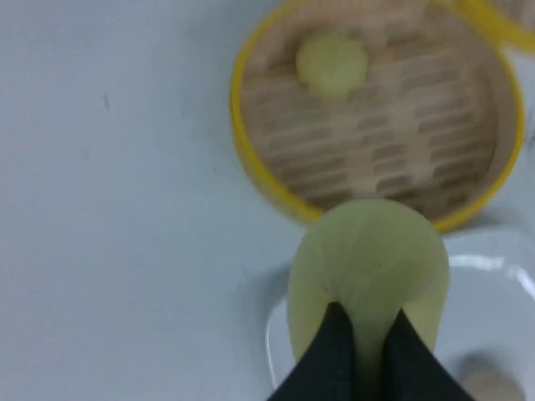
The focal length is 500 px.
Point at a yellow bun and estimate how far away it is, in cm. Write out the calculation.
Position in the image: (331, 60)
Endpoints: (296, 64), (368, 64)
Size in pixels = 368 − 296 = 72 px
Actual size ≈ 5.9 cm
Depth = focal length × actual size ÷ size in pixels = 500 × 5.9 ÷ 72 = 41.0 cm
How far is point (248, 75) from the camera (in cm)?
37.3
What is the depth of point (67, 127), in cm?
39.1
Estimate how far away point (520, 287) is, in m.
0.424
